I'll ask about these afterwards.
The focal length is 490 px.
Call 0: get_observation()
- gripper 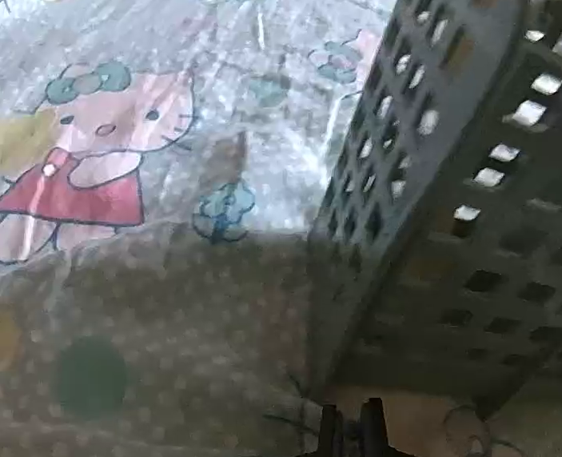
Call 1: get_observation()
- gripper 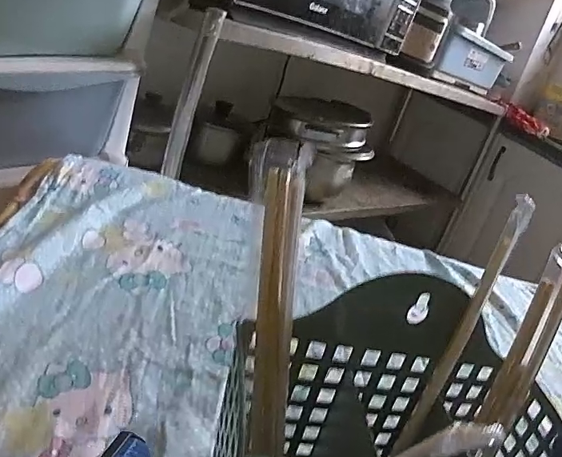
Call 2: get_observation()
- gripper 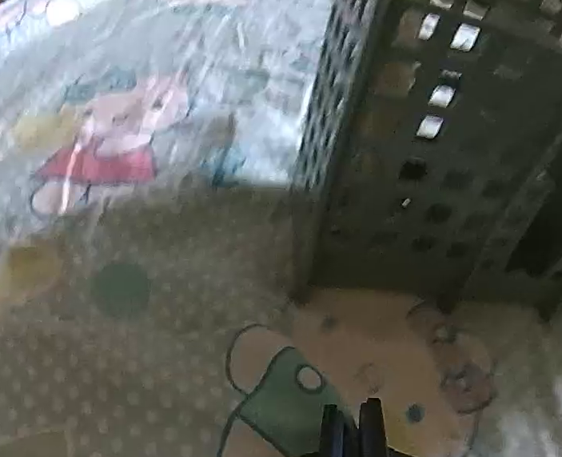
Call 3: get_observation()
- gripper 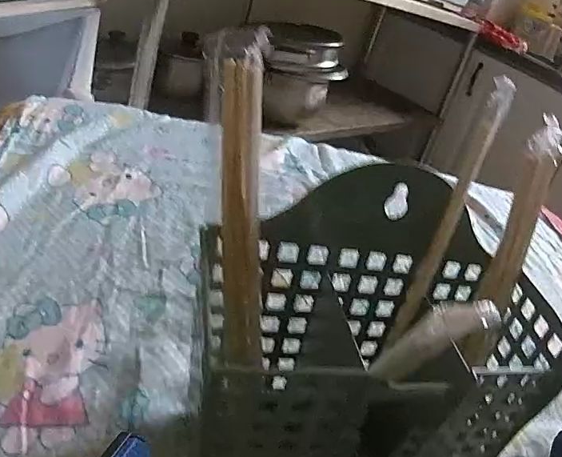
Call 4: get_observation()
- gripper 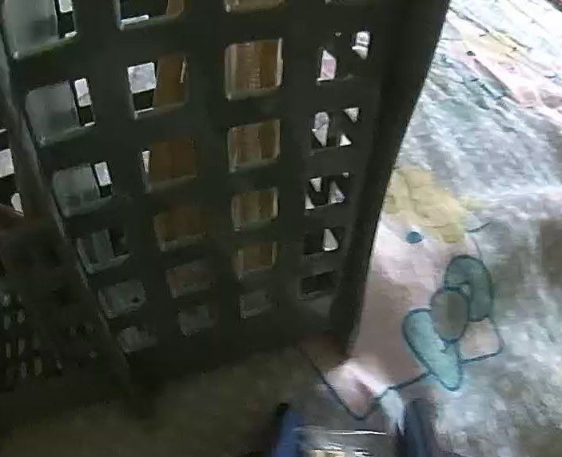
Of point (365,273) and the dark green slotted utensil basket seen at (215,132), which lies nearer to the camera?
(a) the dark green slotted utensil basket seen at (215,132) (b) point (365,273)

(a) the dark green slotted utensil basket seen at (215,132)

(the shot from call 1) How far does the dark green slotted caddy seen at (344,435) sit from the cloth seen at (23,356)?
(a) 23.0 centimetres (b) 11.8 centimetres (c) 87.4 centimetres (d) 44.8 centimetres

(a) 23.0 centimetres

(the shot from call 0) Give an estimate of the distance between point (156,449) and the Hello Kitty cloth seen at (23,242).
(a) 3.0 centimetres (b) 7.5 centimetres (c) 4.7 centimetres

(b) 7.5 centimetres

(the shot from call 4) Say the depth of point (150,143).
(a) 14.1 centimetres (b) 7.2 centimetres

(b) 7.2 centimetres

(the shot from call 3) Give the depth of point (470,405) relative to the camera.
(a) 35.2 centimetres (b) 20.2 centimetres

(b) 20.2 centimetres

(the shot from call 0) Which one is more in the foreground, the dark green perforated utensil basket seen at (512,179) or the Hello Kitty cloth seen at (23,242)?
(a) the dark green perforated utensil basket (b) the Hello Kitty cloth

(a) the dark green perforated utensil basket

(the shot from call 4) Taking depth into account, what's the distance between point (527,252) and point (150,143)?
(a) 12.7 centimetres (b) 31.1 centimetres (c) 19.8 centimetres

(a) 12.7 centimetres

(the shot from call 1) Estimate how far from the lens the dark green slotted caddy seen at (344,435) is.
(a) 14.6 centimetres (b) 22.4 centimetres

(b) 22.4 centimetres

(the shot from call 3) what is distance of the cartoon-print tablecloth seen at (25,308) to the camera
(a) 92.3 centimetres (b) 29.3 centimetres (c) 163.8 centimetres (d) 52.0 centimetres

(b) 29.3 centimetres

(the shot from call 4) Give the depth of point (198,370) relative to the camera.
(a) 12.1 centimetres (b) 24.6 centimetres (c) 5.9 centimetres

(a) 12.1 centimetres

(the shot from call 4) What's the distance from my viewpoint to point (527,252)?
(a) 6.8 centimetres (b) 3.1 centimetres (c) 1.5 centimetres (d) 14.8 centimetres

(d) 14.8 centimetres

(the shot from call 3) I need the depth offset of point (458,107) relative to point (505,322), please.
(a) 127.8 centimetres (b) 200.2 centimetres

(a) 127.8 centimetres

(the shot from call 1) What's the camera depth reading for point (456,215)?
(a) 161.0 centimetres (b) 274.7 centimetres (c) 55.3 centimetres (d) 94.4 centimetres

(a) 161.0 centimetres

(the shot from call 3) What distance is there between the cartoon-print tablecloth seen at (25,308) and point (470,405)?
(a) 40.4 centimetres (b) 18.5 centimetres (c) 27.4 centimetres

(c) 27.4 centimetres

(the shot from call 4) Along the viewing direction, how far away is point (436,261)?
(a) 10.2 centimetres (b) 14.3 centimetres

(b) 14.3 centimetres

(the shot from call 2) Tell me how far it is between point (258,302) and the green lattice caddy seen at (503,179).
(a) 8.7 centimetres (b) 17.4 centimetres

(a) 8.7 centimetres

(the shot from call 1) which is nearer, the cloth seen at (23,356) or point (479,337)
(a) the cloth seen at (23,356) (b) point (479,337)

(b) point (479,337)

